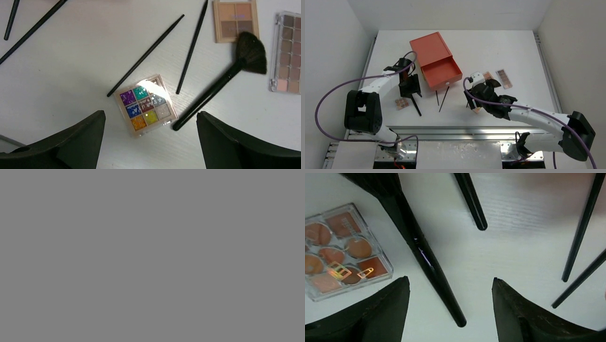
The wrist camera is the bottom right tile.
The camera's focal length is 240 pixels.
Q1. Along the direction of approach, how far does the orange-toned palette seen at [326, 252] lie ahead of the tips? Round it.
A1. ~3 cm

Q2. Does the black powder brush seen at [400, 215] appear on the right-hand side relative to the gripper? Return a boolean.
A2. false

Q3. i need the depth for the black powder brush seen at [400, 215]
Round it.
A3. ~17 cm

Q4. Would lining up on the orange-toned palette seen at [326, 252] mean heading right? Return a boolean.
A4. false

